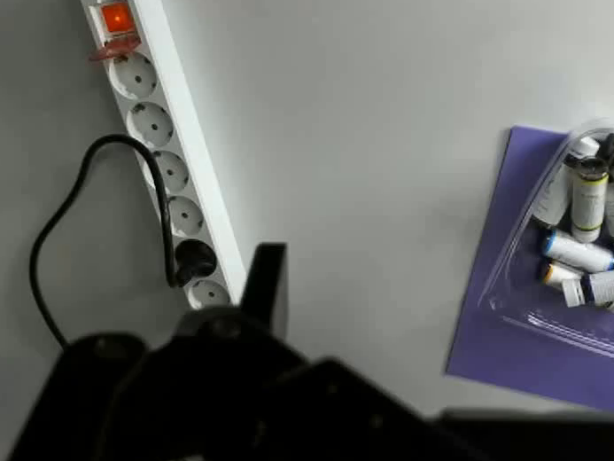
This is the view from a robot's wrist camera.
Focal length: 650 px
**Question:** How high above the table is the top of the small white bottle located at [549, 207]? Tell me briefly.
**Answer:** Its top is 2.7 cm up.

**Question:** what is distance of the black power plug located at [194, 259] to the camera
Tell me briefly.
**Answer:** 57.9 cm or so.

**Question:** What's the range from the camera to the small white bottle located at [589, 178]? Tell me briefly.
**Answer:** I'd estimate 47.7 cm.

